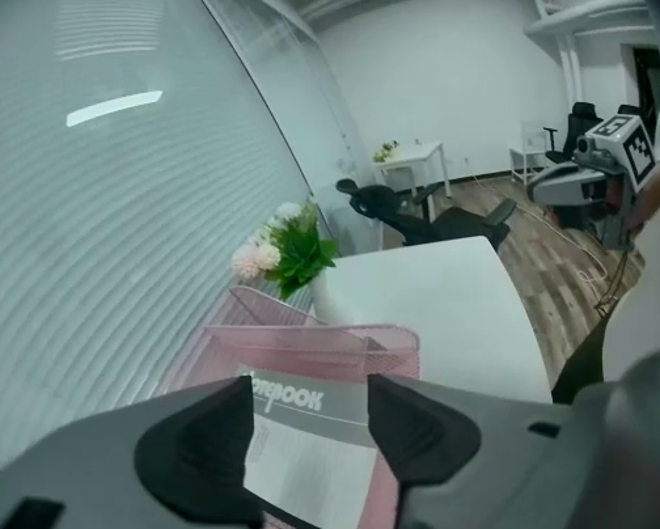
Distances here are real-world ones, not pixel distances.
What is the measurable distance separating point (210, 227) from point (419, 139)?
3259 mm

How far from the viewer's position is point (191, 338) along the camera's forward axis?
27.8 centimetres

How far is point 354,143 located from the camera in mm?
2031

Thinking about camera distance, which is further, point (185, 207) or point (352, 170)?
point (352, 170)

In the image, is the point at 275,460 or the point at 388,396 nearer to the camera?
the point at 388,396

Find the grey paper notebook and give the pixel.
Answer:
(314, 473)

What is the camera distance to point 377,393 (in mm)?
72

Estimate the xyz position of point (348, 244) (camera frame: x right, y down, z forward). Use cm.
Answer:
(11.4, -12.2, 118.1)

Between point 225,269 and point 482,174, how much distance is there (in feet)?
12.529

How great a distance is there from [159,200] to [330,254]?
13.77 inches

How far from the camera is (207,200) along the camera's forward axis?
37.5 centimetres

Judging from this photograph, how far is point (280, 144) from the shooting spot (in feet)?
2.225

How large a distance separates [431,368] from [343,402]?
29.9 cm

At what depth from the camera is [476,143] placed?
2.446 metres

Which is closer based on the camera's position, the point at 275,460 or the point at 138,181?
the point at 275,460

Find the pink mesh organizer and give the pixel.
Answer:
[326, 347]

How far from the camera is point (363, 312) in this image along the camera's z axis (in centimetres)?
56.0

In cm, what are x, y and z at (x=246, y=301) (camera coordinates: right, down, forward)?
(-16.6, 7.3, 36.8)

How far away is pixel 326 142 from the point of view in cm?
117.7
